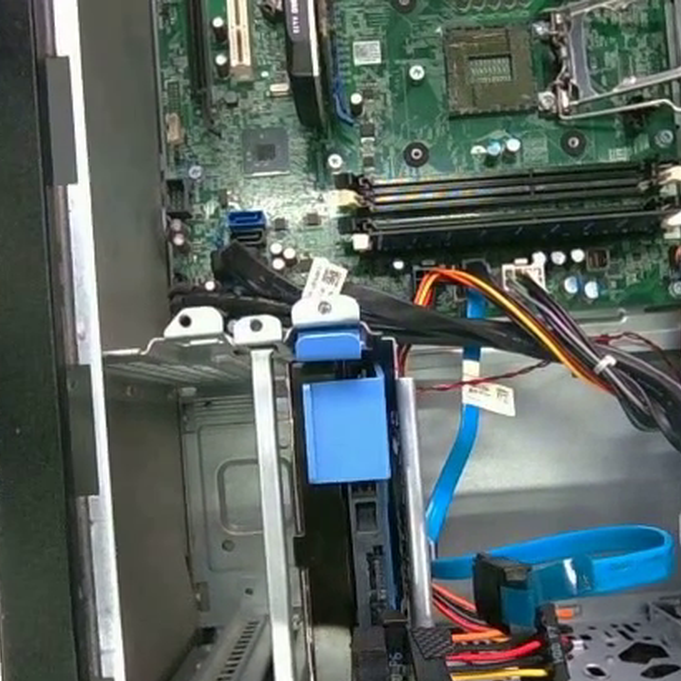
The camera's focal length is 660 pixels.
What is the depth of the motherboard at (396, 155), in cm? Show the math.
Physical size ~ 24.6 cm
Endpoints: (164, 155), (678, 155)
Apparent size = 678 - 164 = 514 px
Distance = focal length * physical size / apparent size = 660 * 24.6 / 514 = 31.6 cm
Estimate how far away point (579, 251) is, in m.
0.302
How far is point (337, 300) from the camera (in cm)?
17.0
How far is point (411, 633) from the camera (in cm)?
15.7
